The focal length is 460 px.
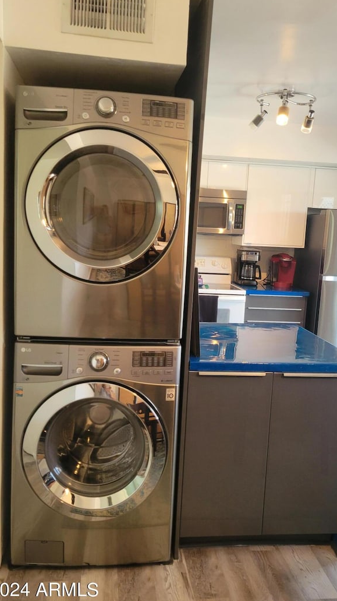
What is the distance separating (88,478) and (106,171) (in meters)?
1.22

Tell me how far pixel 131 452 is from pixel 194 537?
0.51 m

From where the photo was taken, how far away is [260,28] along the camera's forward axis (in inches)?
83.3

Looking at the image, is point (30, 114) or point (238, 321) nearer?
point (30, 114)

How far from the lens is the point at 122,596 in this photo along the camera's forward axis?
1.76 meters

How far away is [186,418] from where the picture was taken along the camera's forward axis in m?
1.89

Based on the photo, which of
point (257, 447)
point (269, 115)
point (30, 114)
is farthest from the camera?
point (269, 115)

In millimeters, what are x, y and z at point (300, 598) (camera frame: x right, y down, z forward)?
(506, 1142, 1777)

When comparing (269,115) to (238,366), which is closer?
(238,366)

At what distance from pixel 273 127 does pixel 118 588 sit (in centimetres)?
354

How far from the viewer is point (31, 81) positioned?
2005 mm

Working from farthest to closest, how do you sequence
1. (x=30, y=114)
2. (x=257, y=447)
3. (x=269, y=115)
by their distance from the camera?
(x=269, y=115), (x=257, y=447), (x=30, y=114)

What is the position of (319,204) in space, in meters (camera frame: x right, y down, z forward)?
(1.41, -0.89, 4.21)

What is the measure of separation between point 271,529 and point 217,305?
2.18m

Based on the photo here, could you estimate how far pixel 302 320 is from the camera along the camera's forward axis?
427cm

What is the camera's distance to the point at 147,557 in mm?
1899

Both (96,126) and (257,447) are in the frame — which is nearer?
(96,126)

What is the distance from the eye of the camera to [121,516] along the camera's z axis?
6.05 feet

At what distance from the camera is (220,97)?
3251 mm

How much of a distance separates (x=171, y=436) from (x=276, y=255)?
10.1ft

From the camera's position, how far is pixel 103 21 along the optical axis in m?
1.64

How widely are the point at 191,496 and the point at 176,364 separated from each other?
60 cm

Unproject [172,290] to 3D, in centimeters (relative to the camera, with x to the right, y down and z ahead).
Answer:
(2, -4, 174)
